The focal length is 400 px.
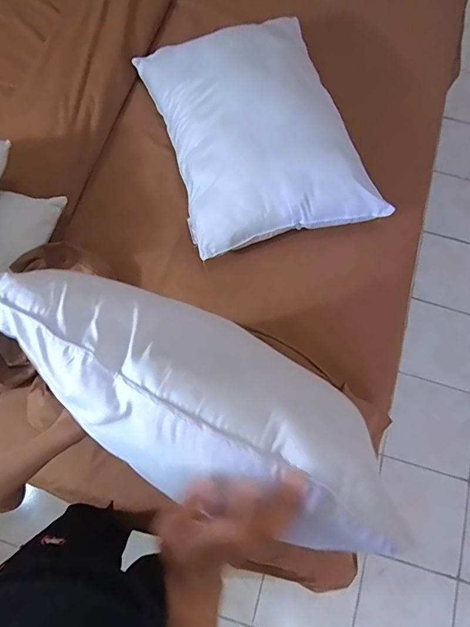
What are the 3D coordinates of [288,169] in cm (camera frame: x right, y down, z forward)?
(11.6, -31.1, 86.7)

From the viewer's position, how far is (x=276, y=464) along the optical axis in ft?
1.076

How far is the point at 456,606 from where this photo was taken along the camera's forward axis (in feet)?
4.146

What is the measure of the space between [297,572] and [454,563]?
2.527 ft

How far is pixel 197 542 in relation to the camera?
1.079 feet

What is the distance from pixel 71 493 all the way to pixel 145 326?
62.4 cm

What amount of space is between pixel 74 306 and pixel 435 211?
1.748m

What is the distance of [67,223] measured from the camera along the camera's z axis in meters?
0.996

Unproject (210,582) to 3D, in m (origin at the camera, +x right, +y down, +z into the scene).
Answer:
(-0.023, 0.245, 0.366)

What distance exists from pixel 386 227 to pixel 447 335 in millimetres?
696

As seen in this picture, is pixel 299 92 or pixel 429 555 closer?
pixel 299 92

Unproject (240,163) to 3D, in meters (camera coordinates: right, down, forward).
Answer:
(0.012, -0.326, 0.874)

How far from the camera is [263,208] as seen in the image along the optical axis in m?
0.876

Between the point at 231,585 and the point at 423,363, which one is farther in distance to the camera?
the point at 423,363

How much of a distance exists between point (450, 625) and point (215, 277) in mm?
1297

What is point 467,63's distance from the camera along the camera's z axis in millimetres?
1959

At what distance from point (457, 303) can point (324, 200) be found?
98.8 centimetres

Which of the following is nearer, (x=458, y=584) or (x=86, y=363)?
(x=86, y=363)

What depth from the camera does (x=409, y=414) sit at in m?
1.445

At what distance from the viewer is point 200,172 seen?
0.928 meters

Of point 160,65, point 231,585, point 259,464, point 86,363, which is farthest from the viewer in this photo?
point 231,585

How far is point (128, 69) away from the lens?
110.1cm

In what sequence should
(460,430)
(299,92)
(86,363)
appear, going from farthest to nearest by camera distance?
(460,430), (299,92), (86,363)
